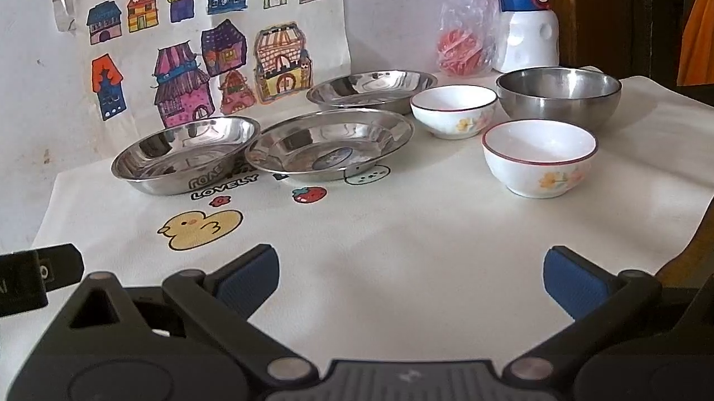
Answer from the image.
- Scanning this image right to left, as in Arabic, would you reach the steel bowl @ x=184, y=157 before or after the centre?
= after
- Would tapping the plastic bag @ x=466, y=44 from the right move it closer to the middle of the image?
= yes
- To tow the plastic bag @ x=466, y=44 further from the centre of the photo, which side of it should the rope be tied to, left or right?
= right
